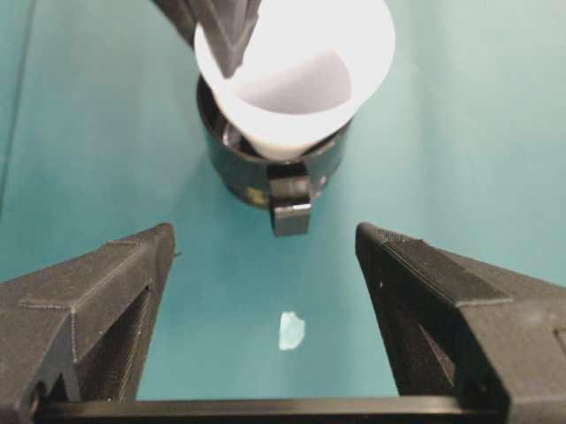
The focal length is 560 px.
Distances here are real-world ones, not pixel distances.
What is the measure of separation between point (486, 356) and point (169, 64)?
27.6cm

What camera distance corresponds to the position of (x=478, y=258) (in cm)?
28.0

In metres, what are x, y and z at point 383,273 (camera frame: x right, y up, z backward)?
(0.028, -0.016, -0.141)

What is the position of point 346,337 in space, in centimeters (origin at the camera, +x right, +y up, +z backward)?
(3.5, -6.2, -26.7)

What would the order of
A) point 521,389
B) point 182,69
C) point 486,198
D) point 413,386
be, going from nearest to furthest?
point 521,389 → point 413,386 → point 486,198 → point 182,69

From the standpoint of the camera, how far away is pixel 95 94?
319 mm

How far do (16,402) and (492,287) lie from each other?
0.274 feet

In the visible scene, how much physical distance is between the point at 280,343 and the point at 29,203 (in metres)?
0.149

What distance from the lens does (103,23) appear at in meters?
0.338

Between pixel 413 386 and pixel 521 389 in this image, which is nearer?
pixel 521 389

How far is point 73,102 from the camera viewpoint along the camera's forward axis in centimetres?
31.7

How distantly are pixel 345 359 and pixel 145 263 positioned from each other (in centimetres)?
15.7

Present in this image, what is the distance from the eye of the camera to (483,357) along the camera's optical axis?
91mm

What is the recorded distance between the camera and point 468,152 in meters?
0.302

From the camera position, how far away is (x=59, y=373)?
88 millimetres

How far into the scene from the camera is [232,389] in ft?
0.847

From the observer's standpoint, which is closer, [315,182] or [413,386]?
[413,386]

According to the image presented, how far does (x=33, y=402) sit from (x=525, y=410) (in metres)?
0.075

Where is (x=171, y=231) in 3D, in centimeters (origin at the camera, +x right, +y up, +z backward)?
(-2.9, -0.7, -15.8)

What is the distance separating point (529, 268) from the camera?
278 mm

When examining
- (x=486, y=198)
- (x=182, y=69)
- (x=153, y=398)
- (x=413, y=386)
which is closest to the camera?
(x=413, y=386)

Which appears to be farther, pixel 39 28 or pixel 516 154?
pixel 39 28
